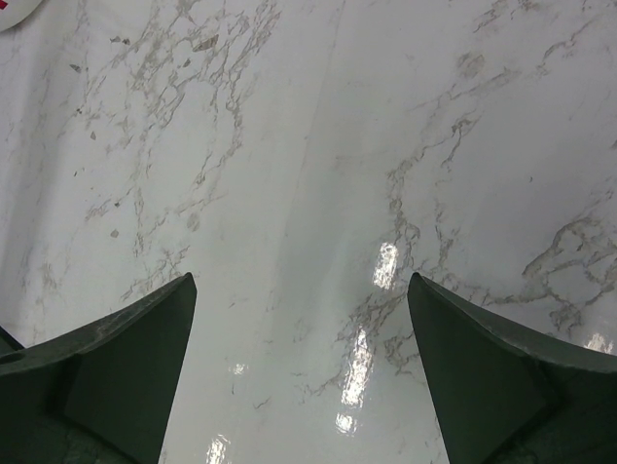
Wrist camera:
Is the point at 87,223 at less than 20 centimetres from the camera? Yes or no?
no
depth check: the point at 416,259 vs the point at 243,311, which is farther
the point at 243,311
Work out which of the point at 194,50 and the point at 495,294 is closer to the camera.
the point at 495,294
